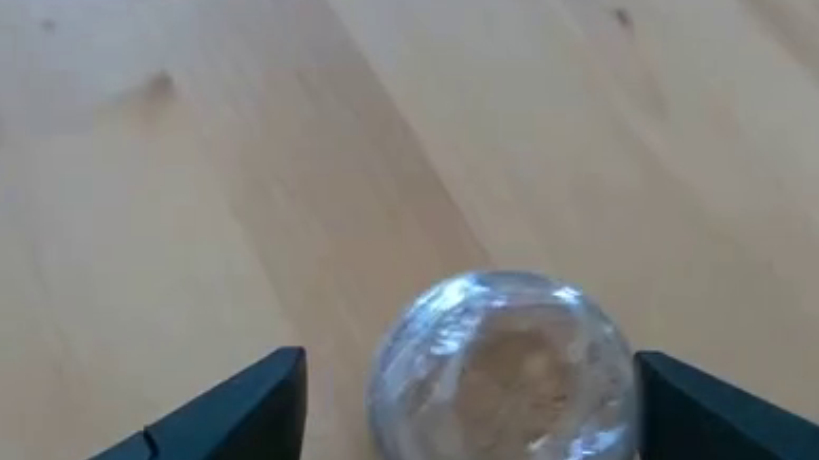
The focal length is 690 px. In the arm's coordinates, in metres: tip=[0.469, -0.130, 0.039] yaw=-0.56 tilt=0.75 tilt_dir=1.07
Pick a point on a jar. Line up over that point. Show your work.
Jar: pixel (503, 399)
Where the gripper would land: (466, 379)
Offset right in the image ~ 0.004 m
Offset up in the image ~ -0.007 m
Image right, in the arm's axes = (cos(yaw), sin(yaw)) = (cos(-0.56), sin(-0.56)) = (0.847, -0.531)
Image up, in the arm's axes = (-sin(yaw), cos(yaw)) = (0.531, 0.847)
Move = offset right * image right + offset up * image up = 0.004 * (0.847, -0.531) + (-0.007) * (0.531, 0.847) = (0.000, -0.008) m
Target = tip + move = (0.469, -0.130) + (0.000, -0.008) = (0.469, -0.138) m
Distance to move = sqrt(0.000**2 + (-0.008)**2) = 0.008 m
Lined up before moving (within 0.02 m)? 0.008 < 0.02, so yes
